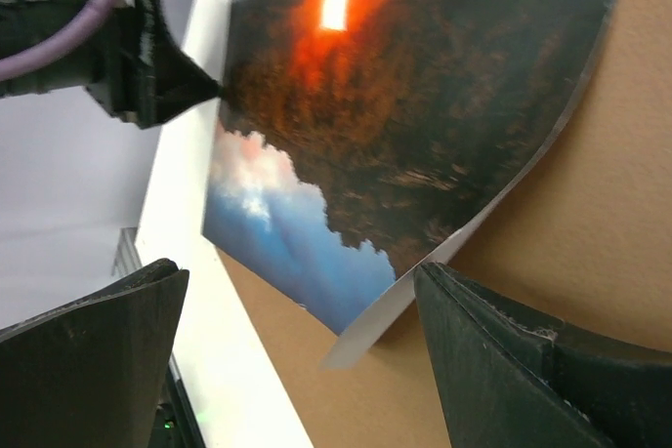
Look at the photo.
lateral correction for the plain brown backing board near (x=595, y=246): right
depth at the plain brown backing board near (x=595, y=246) (millimeters): 142
